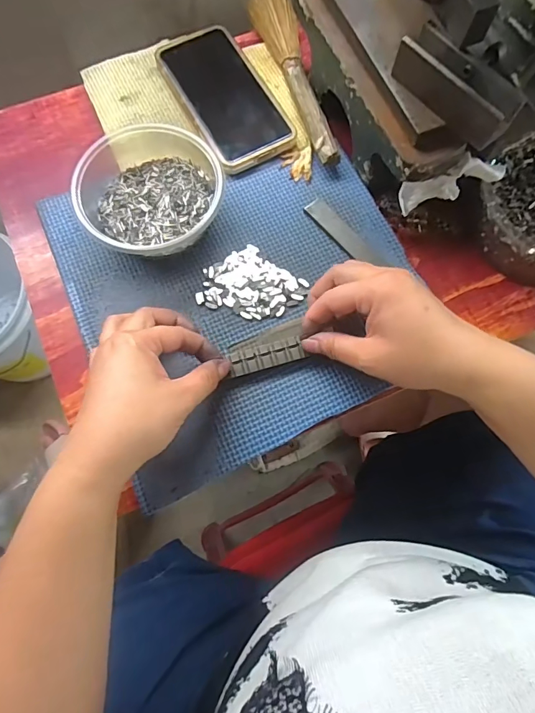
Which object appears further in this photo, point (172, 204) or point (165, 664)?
point (165, 664)

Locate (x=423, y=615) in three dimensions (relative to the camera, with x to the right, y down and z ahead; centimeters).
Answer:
(8.0, 13.2, 21.8)

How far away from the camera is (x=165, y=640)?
427mm

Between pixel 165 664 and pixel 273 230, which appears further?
pixel 165 664

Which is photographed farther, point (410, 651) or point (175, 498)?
point (175, 498)

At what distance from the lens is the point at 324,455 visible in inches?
42.20

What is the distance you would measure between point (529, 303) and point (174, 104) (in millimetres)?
372

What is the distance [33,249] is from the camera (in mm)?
378

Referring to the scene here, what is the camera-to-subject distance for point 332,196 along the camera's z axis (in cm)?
38.2

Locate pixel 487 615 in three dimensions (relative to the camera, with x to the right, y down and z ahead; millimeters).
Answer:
(105, 124, 205)

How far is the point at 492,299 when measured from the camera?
0.365m

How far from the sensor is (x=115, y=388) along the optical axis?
249 mm

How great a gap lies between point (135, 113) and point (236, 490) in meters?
0.845

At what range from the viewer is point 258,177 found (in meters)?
0.388

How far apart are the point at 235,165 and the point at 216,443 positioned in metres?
0.243

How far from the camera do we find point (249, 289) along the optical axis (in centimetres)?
35.1

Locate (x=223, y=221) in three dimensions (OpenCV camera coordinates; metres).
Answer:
(-0.039, -0.117, 0.373)

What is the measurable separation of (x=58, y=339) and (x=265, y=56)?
0.342 m

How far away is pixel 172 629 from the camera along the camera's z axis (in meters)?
0.433

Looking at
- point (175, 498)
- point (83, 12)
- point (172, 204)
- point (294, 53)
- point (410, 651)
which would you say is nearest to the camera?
point (410, 651)

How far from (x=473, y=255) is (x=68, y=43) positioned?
23.23 inches

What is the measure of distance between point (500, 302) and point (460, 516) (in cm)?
22.3

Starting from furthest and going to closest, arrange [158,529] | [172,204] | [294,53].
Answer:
[158,529] > [294,53] > [172,204]
